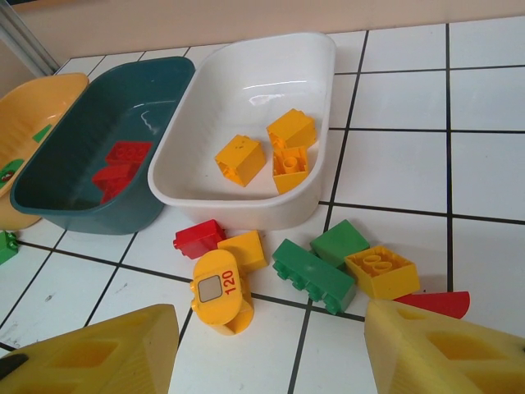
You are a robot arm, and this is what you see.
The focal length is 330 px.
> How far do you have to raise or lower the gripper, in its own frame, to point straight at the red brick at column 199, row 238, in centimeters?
down 8.5 centimeters
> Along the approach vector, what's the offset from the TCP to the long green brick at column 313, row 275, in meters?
0.122 meters
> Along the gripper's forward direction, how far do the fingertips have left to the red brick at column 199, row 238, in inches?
6.8 inches
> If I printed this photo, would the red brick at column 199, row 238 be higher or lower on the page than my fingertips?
higher
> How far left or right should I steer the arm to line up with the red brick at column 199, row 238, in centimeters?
left 5.8 centimeters
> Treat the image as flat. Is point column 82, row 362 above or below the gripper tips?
below
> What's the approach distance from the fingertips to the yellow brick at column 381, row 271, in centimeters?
10.7 centimeters
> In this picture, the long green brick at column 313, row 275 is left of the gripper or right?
right
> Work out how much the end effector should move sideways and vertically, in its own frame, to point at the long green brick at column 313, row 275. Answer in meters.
right 0.036 meters; down 0.084 meters
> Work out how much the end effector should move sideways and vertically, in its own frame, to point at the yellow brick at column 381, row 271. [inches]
right 3.1 inches; down 2.7 inches
